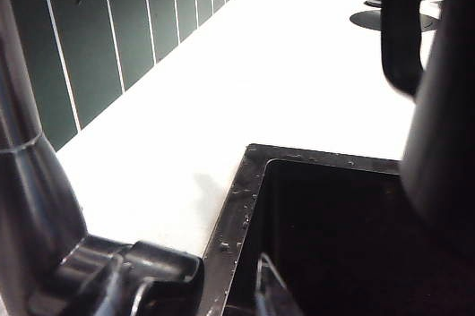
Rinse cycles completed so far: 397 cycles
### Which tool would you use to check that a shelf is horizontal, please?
A spirit level.

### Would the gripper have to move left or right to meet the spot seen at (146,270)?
Left

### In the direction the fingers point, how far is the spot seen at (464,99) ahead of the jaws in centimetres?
2.0 cm

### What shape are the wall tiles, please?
They look rectangular.

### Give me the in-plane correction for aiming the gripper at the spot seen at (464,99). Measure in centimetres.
Right: 6.3 cm and up: 3.5 cm

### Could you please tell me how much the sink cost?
I can't tell the sink's price from a photo.

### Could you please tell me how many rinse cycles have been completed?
397 cycles

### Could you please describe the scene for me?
This is a close view of a bright white countertop with a black sink set into it. Dark green tiles with pale grout lines cover the wall on the left. Dark objects partly fill the left and right edges of the view, and the sink's rim has some drops or specks on it.

